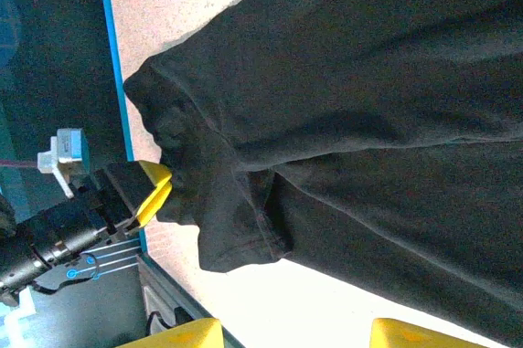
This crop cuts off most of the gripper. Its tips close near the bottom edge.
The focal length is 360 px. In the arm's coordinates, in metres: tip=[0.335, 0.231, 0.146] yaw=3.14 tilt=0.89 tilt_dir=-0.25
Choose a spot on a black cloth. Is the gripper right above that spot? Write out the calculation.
Black cloth: pixel (375, 133)
Spot straight below the gripper: (501, 224)
Offset right in the image: about -0.075 m
Offset up in the image: about 0.041 m
Image right, in the arm's axes = (cos(yaw), sin(yaw)) = (cos(3.14), sin(3.14)) = (-1.000, 0.002)
Image up, in the arm's axes = (-sin(yaw), cos(yaw)) = (-0.002, -1.000)
Move = offset right * image right + offset up * image up = -0.075 * (-1.000, 0.002) + 0.041 * (-0.002, -1.000) = (0.075, -0.041) m
Goal = tip + move = (0.335, 0.231) + (0.075, -0.041) = (0.410, 0.190) m
Distance to move = sqrt(0.075^2 + (-0.041)^2) = 0.085 m
Lined up (within 0.02 m)? 0.085 >= 0.02, so no
